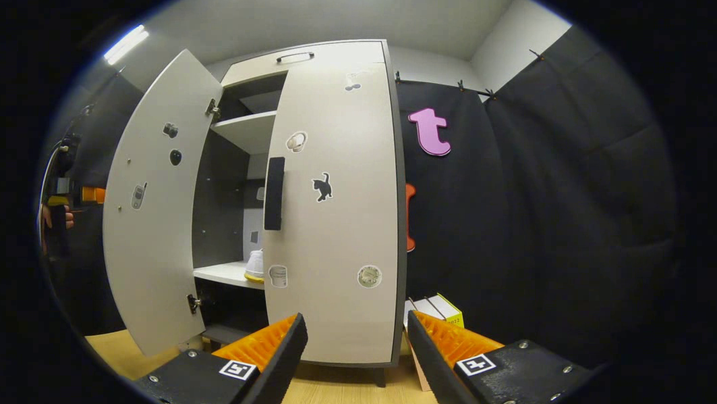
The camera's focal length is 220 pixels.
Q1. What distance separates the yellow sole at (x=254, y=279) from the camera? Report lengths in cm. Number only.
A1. 39.6

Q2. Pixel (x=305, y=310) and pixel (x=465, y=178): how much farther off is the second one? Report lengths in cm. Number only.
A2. 47.5

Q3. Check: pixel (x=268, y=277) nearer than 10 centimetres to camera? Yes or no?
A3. no

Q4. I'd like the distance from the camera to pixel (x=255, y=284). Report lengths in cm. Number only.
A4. 40.2

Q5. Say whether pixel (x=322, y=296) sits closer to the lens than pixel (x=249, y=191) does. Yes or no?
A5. yes

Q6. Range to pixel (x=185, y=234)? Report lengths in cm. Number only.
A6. 39.5

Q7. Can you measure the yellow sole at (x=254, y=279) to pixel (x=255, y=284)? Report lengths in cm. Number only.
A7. 1.7

